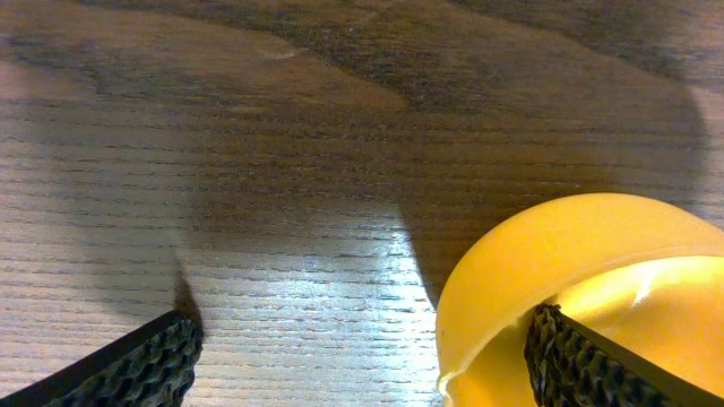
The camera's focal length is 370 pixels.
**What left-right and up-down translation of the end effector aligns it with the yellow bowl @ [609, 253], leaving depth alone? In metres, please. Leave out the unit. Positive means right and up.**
[0.046, 0.034]

